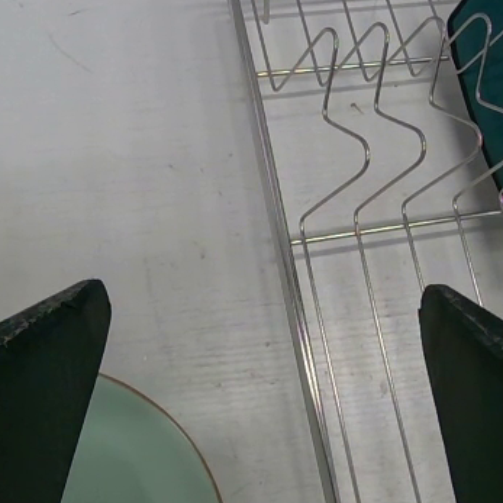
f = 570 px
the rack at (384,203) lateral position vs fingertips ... right 7 centimeters
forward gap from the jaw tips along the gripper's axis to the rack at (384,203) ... 16 centimeters
